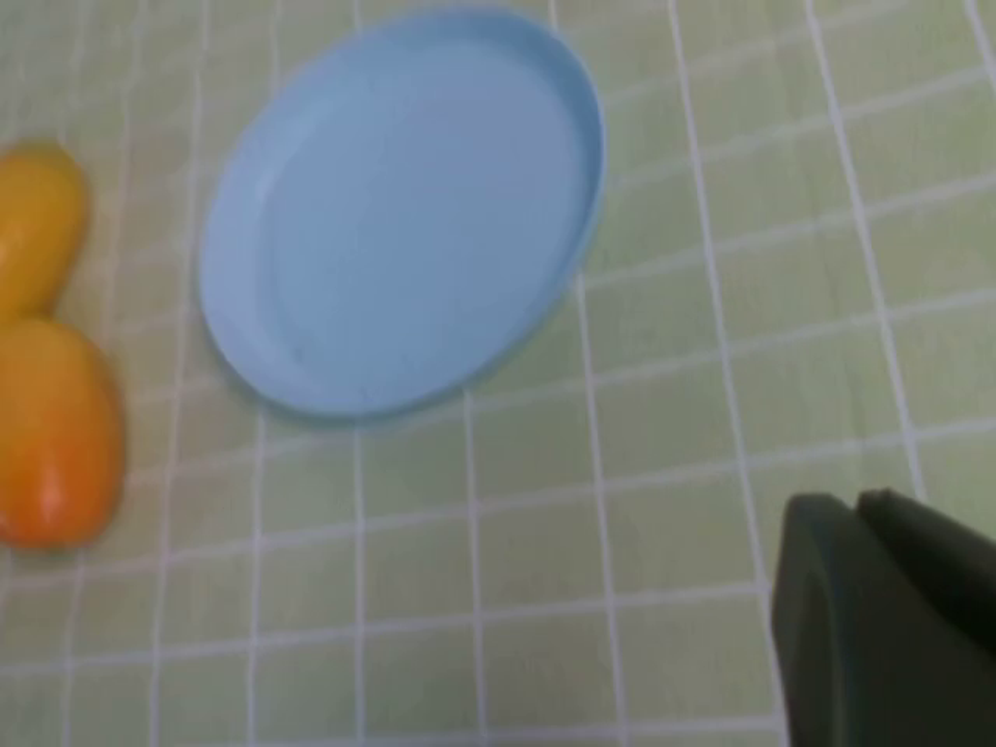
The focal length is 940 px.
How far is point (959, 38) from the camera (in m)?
0.329
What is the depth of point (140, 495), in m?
0.433
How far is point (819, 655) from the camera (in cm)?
8.3
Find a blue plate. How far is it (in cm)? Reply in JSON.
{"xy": [405, 209], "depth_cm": 41.4}
